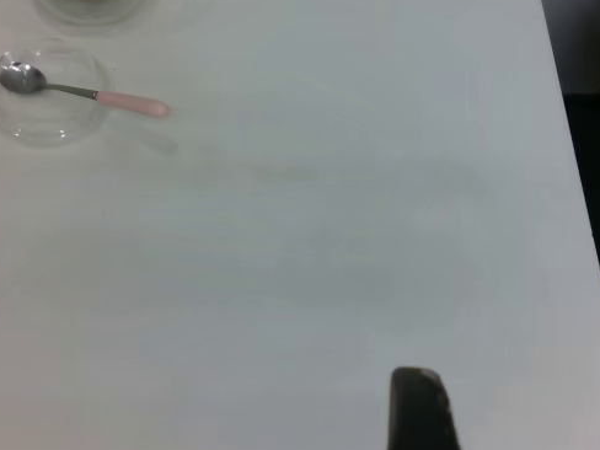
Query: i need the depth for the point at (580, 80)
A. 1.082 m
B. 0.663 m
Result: A
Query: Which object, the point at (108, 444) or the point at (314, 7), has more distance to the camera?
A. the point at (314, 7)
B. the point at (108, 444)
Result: A
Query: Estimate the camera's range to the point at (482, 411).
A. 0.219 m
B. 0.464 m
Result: B
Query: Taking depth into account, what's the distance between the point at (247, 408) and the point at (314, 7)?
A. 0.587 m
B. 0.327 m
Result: B
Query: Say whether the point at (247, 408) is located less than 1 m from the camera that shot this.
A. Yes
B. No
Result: A
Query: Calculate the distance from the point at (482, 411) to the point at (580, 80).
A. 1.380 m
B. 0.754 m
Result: B
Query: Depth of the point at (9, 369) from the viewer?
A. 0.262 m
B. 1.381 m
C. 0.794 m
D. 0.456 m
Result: D
